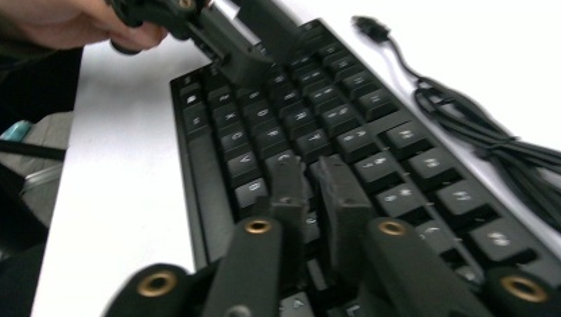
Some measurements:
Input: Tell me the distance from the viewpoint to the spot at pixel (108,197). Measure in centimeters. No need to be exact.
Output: 18cm
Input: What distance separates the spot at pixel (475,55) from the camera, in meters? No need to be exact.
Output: 0.20m
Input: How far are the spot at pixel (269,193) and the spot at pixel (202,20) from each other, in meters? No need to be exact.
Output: 0.09m
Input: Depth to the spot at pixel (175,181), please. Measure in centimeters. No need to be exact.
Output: 18cm
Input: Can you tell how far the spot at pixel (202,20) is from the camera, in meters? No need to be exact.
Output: 0.14m
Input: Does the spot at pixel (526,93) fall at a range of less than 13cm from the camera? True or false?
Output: False
